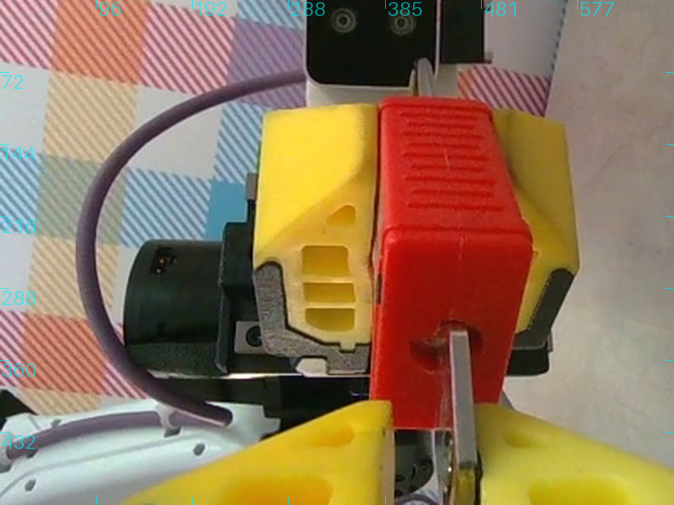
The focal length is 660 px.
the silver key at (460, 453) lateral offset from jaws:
Right: 0.004 m.
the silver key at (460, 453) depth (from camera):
0.077 m.
